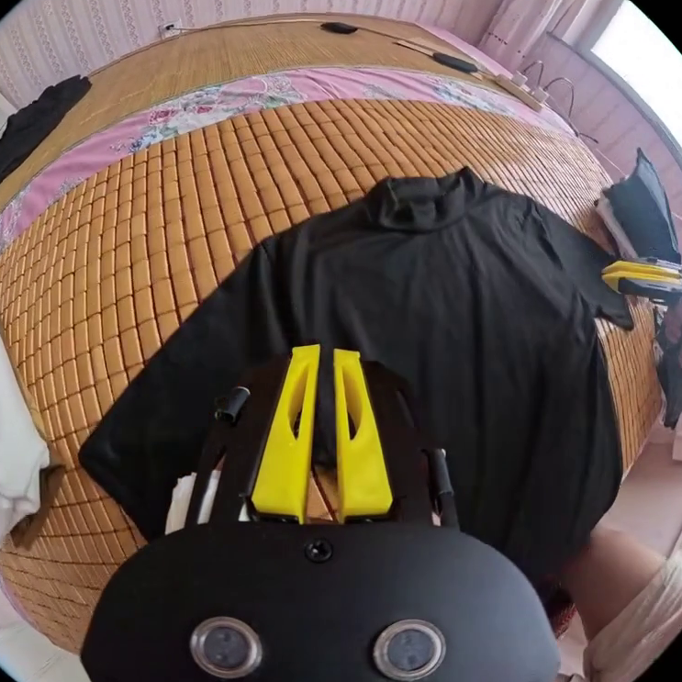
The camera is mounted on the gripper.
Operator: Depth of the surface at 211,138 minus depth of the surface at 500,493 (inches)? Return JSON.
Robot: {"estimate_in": 3.1}
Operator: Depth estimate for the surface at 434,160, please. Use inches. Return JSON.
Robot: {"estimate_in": 14.5}
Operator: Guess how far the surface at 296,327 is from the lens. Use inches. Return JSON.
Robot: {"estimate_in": 10.3}
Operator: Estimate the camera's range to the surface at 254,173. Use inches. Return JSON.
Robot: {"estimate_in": 12.3}
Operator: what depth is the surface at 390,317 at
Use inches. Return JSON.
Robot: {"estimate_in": 11.3}
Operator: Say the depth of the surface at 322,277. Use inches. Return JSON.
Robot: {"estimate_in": 11.0}
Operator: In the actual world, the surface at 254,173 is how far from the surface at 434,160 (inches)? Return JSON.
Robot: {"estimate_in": 11.8}
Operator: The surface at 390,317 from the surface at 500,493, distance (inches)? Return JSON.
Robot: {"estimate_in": 10.1}
